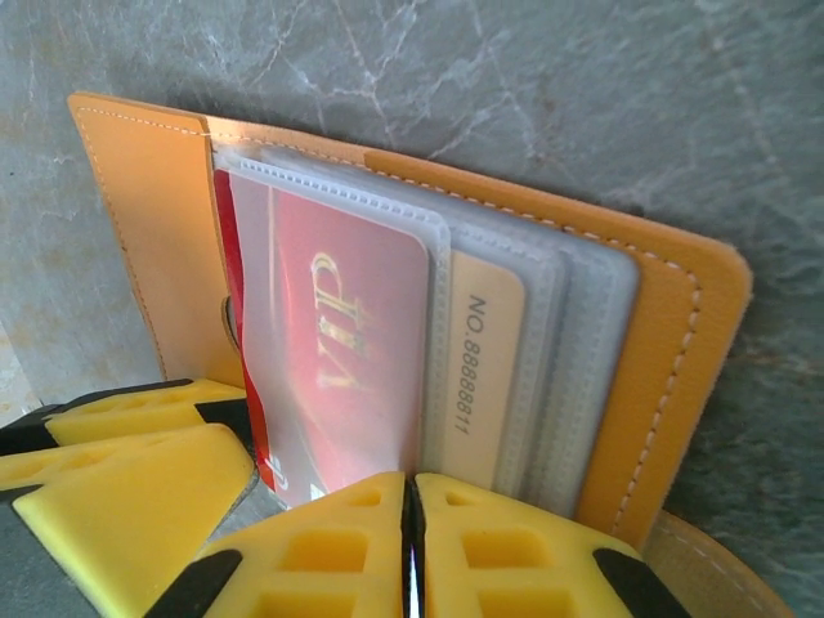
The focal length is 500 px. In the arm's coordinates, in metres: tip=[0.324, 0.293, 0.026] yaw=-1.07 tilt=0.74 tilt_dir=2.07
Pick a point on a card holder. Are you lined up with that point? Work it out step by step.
Card holder: at (693, 286)
Where the gripper would land if lowered straight down: (455, 463)
Offset right in the image ≈ 0.034 m
Offset up in the image ≈ 0.050 m
Image right, in the arm's axes = (cos(yaw), sin(yaw)) = (cos(-1.07), sin(-1.07)) = (0.480, -0.877)
Image up, in the arm's axes = (-sin(yaw), cos(yaw)) = (0.877, 0.480)
Move = offset right · image right + offset up · image up = 0.034 · (0.480, -0.877) + 0.050 · (0.877, 0.480) = (0.060, -0.006) m
New position = tip + move = (0.324, 0.293) + (0.060, -0.006) = (0.384, 0.287) m
Distance to move = √(0.060² + (-0.006)²) = 0.060 m
Lined up (within 0.02 m)? 0.060 ≥ 0.02, so no
